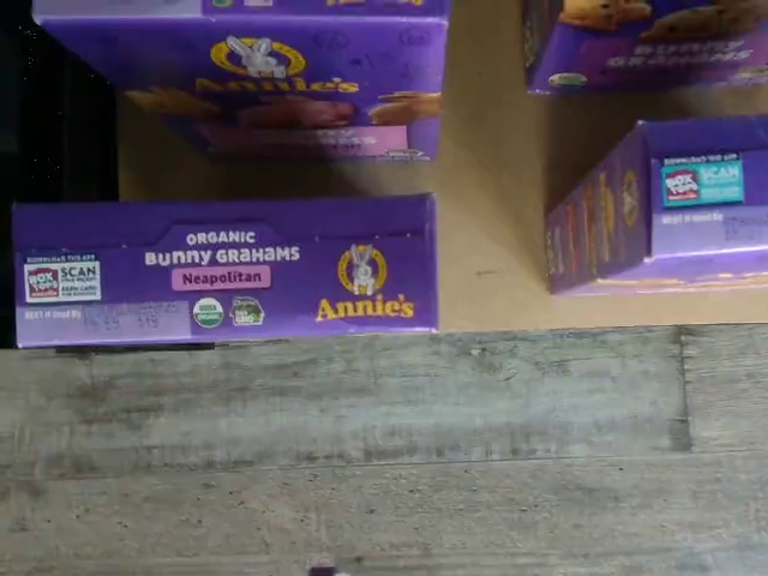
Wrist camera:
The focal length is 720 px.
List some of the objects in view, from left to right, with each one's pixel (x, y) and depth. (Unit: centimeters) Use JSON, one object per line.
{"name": "purple cracker box", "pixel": [111, 273], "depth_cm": 23.3}
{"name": "purple cracker box", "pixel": [261, 78], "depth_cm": 28.5}
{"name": "brown cardboard sheet", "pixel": [508, 154], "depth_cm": 43.0}
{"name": "purple cracker box", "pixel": [571, 45], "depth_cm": 35.7}
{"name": "purple cracker box", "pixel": [677, 205], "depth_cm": 22.6}

